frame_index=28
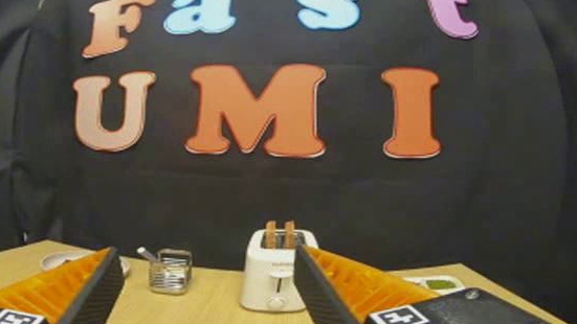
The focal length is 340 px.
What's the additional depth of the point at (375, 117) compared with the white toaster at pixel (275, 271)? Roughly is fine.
~34 centimetres.

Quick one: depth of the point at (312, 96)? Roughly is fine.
~91 centimetres.

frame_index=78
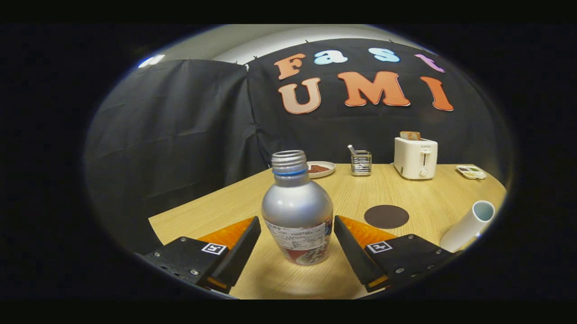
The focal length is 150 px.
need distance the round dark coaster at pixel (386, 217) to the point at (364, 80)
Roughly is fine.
~80 centimetres.

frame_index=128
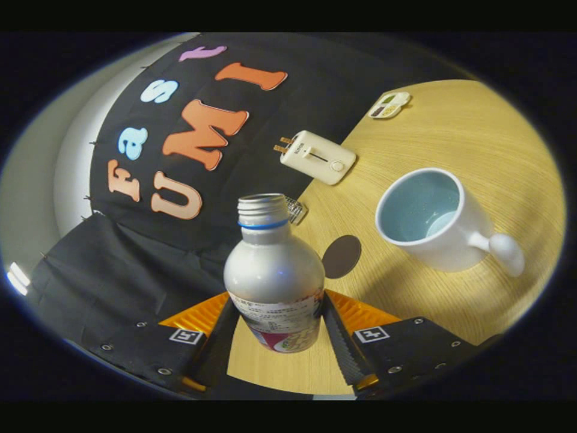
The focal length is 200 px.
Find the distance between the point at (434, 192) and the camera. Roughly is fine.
~14 centimetres.

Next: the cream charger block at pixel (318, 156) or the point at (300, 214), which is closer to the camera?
The cream charger block at pixel (318, 156).

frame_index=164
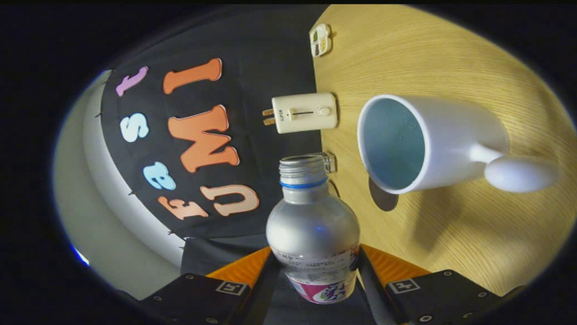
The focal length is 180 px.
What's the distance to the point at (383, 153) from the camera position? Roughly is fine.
~14 centimetres.

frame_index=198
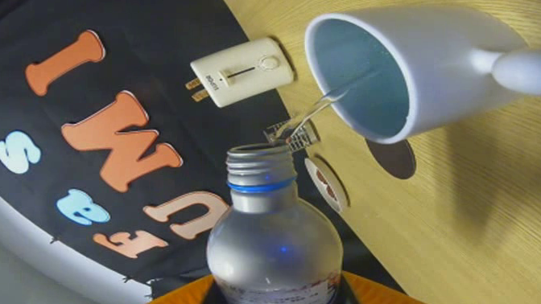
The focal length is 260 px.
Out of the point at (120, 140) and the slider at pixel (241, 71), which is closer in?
The slider at pixel (241, 71).

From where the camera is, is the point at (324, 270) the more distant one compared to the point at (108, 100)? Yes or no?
No.

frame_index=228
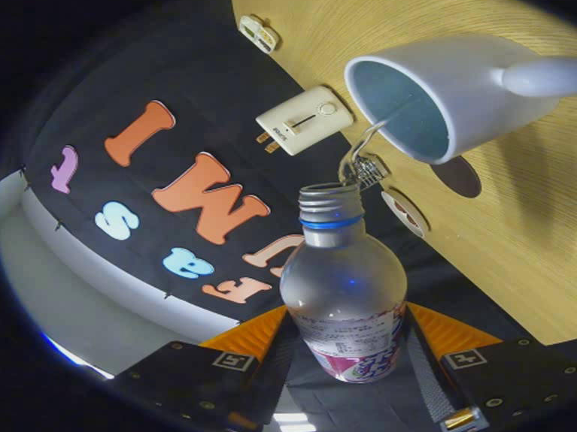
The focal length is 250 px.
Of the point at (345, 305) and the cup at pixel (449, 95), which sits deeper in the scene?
The point at (345, 305).

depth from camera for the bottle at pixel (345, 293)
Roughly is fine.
~9 centimetres.

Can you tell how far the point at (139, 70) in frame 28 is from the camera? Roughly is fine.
~96 centimetres.

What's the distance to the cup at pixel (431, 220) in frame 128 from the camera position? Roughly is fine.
~17 centimetres.

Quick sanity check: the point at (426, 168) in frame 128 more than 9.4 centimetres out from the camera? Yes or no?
Yes.

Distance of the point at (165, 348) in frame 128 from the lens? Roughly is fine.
~5 centimetres.

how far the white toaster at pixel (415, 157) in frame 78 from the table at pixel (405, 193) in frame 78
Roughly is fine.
~14 centimetres.

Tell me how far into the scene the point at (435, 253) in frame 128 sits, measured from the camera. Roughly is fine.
~12 centimetres.

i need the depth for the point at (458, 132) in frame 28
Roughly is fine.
~88 centimetres.

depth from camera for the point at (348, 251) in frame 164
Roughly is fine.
~9 centimetres.

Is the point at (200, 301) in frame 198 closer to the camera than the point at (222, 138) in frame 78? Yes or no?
Yes.

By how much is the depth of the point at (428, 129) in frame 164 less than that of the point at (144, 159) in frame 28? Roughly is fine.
89 centimetres.

